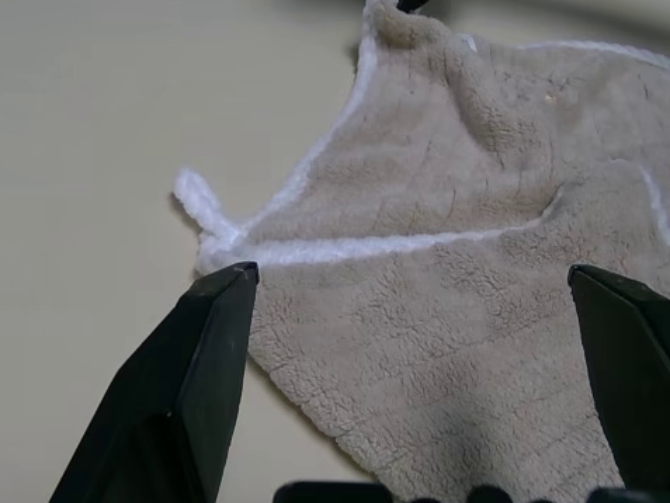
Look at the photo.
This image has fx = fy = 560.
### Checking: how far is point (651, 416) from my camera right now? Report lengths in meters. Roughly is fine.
0.08 m

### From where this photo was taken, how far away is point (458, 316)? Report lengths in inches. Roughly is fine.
9 in

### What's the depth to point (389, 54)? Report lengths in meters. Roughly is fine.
0.35 m

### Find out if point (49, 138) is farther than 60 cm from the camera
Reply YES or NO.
NO

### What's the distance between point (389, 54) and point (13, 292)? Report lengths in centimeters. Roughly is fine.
25 cm

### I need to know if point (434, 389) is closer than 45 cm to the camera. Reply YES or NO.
YES

